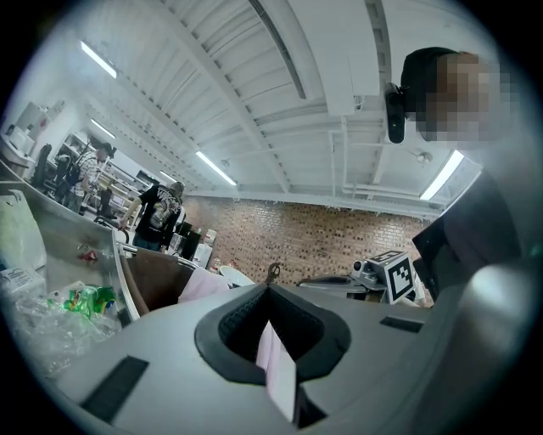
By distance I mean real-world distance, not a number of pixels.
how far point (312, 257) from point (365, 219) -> 116 centimetres.
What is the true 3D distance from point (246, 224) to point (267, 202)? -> 75 centimetres.
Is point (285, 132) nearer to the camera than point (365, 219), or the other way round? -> Point (285, 132).
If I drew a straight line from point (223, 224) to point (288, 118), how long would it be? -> 300 centimetres.
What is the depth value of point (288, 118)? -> 144 centimetres.
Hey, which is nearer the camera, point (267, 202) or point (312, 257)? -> Point (312, 257).
